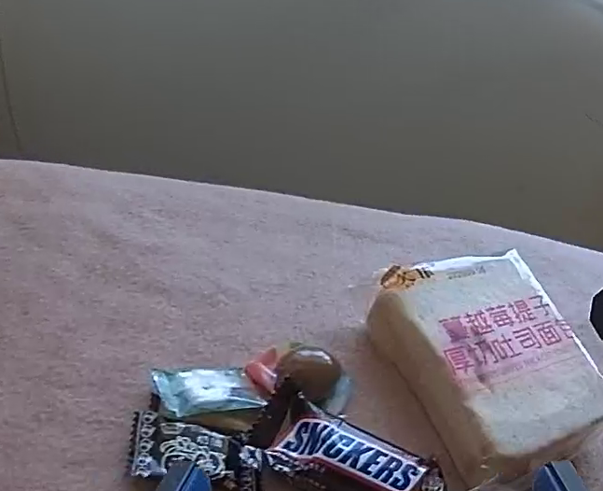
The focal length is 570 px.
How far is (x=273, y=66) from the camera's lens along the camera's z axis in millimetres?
704

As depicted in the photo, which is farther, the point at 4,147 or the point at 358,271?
the point at 4,147

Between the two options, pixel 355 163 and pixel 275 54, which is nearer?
pixel 275 54

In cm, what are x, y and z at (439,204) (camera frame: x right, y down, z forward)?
(20.9, -6.4, 86.1)

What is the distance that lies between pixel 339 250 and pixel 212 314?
0.318 ft

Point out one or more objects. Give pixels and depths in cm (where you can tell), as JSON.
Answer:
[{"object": "brown dome-shaped sweet", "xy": [311, 370], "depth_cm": 23.5}, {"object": "black patterned packet", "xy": [188, 452]}, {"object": "bagged toast bread", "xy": [491, 372], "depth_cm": 23.1}, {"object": "teal packet", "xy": [207, 396], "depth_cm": 21.4}]

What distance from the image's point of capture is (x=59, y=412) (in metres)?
0.203

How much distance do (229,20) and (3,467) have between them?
23.60 inches

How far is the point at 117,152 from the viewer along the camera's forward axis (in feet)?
2.402

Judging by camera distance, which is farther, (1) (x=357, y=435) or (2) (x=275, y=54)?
(2) (x=275, y=54)

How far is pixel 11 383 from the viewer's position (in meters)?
0.207

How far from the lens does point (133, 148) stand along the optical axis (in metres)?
0.734

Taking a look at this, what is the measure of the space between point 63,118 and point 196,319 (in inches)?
21.40

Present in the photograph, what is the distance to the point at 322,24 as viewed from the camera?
68.1 cm

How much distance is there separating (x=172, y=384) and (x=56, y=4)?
23.07 inches

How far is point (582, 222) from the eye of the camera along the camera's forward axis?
92.7cm

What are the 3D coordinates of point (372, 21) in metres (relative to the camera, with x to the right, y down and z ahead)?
(0.083, -0.285, 0.687)

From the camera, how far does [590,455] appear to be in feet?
0.796
